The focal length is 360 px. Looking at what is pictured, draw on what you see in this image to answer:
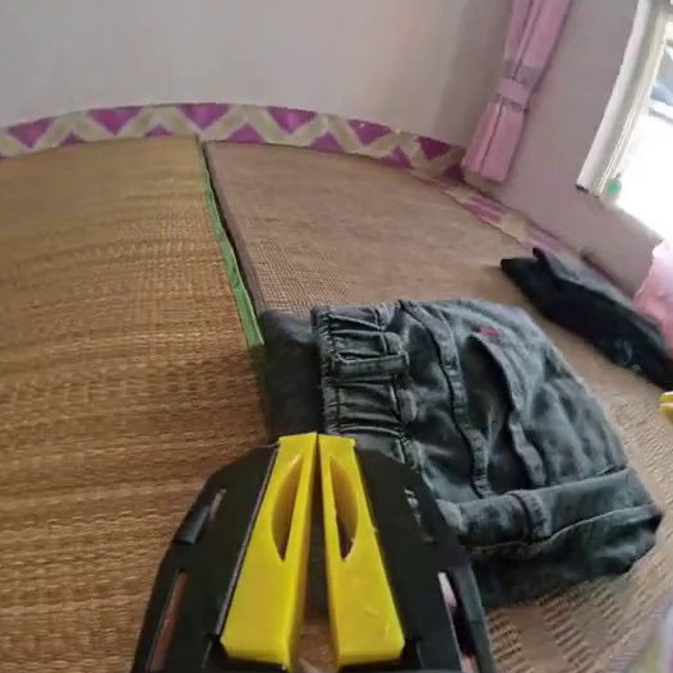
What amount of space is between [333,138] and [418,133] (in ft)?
2.207

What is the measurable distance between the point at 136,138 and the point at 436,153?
2.130 metres

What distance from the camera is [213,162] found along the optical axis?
1.455 meters

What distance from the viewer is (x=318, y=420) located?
0.361 meters

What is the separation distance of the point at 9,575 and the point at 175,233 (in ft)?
2.321

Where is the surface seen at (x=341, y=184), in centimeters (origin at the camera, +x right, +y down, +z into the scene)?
(2.5, -64.9, 150.5)

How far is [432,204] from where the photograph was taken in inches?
64.05

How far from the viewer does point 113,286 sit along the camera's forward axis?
529 mm

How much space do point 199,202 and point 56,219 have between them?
1.262ft

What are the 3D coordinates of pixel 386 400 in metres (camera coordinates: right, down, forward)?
(0.054, 0.067, 0.381)

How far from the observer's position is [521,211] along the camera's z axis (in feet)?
8.010

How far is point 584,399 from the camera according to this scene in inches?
19.26

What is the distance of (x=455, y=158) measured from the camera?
2807 millimetres

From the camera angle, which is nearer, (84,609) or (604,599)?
(84,609)

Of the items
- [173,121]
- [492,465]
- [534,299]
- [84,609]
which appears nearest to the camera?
[84,609]

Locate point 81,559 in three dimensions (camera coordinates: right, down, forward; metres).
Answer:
(-0.215, 0.170, 0.210)

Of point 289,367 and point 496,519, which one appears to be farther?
point 289,367

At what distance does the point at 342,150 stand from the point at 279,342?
2470 mm

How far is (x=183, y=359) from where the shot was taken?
43.0 centimetres

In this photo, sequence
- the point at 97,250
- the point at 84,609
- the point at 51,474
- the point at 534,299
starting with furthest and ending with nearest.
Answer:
the point at 534,299
the point at 97,250
the point at 51,474
the point at 84,609

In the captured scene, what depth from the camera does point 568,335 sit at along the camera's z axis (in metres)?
0.846

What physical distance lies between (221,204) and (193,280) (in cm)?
47.1
